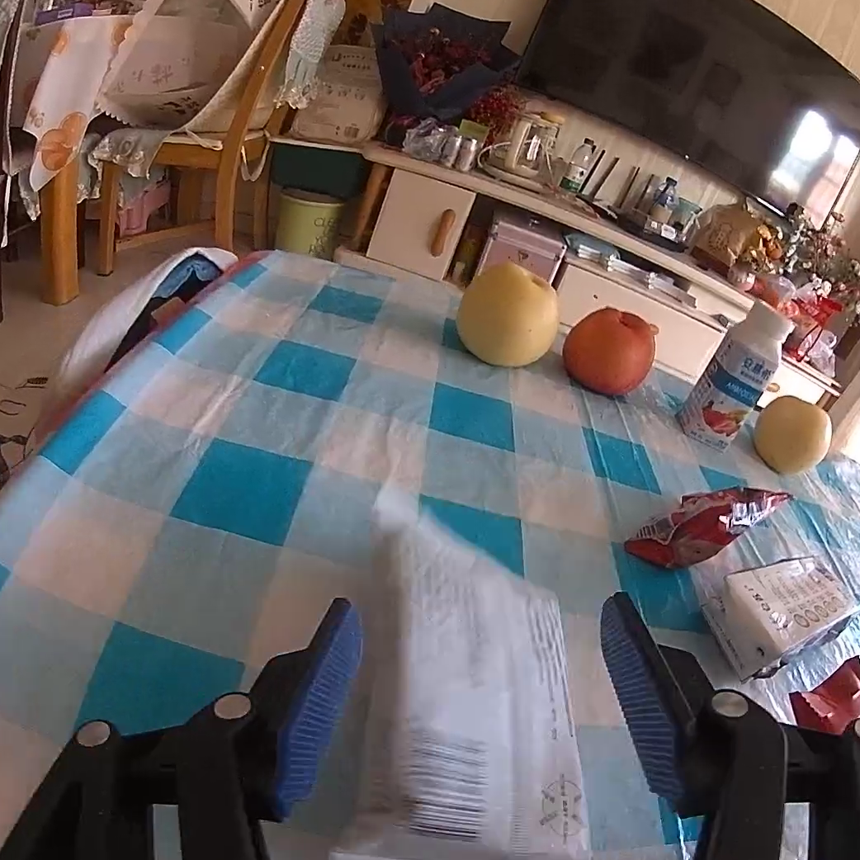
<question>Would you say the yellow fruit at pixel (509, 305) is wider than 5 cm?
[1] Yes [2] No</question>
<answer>1</answer>
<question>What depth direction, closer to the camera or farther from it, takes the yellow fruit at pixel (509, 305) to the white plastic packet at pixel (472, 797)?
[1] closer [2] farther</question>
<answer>1</answer>
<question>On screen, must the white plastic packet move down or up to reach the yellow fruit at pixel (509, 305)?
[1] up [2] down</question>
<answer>1</answer>
